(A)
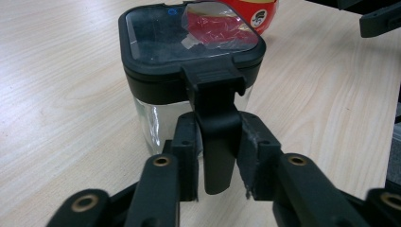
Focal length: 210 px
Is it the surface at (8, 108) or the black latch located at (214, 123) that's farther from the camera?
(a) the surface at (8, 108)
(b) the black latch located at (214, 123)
a

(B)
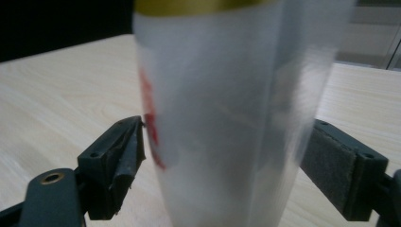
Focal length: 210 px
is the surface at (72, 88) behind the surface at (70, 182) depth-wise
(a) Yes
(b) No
a

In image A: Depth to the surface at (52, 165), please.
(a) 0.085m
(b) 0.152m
b

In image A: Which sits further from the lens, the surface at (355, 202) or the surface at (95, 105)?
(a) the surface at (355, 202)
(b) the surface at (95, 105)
b

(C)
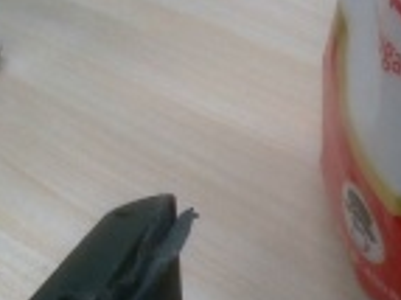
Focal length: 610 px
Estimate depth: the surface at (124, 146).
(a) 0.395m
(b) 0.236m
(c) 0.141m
b

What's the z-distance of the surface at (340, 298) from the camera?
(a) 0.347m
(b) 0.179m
b

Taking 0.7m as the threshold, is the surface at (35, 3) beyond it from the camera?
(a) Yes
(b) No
b

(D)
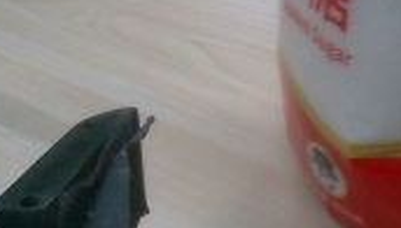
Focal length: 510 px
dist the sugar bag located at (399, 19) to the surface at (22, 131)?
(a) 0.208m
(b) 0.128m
a

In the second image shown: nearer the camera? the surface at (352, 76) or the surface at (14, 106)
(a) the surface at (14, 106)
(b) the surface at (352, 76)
a

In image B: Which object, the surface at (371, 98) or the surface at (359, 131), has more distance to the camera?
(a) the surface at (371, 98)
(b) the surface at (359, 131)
a

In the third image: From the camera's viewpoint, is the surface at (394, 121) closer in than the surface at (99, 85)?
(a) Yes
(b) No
a

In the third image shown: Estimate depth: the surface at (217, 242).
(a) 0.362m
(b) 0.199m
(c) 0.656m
b

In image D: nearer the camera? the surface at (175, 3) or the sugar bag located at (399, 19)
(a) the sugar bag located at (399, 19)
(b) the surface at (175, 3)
a

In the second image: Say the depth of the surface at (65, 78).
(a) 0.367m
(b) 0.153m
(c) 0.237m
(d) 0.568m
a

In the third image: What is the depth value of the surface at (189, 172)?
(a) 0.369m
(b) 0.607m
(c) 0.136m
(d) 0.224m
d

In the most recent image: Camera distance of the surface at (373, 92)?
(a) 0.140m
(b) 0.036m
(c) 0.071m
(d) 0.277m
a

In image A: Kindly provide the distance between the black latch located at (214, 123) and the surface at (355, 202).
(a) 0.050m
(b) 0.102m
a

